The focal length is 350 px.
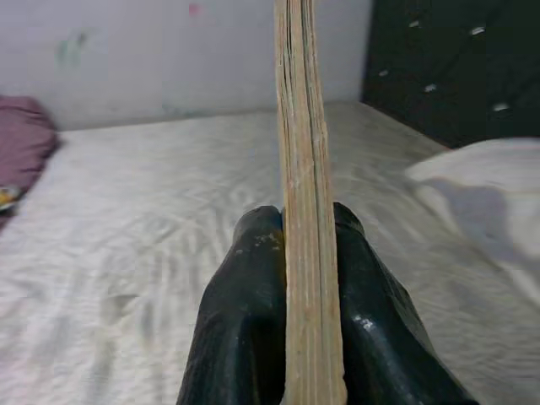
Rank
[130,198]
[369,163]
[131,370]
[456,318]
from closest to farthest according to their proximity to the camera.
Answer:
1. [131,370]
2. [456,318]
3. [130,198]
4. [369,163]

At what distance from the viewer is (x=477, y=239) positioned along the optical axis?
687 mm

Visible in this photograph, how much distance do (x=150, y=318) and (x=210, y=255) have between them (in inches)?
6.64

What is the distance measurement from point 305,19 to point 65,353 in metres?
0.58

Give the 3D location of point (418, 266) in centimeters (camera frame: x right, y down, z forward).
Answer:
(27.7, 12.4, 65.7)

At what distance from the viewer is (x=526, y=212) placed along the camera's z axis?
605 millimetres

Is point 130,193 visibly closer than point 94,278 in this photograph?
No

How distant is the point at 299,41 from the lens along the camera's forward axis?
85mm

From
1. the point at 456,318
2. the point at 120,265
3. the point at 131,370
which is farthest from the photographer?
the point at 120,265

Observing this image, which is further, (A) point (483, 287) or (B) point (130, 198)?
(B) point (130, 198)

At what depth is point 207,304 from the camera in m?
0.06

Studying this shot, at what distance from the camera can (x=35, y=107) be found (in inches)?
45.74

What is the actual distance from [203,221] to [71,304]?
0.982 feet

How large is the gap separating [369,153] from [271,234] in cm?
106.9

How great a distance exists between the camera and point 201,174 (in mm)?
962

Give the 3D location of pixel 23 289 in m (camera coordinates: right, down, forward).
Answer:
(-0.443, 0.157, 0.607)

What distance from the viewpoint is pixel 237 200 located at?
847mm

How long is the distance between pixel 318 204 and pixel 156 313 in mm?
562

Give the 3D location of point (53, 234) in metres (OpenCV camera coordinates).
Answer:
(-0.476, 0.071, 0.742)

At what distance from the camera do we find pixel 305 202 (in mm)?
66

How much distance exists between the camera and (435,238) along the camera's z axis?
0.73 m

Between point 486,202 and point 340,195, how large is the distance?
1.049 feet

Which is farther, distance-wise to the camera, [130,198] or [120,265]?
[130,198]
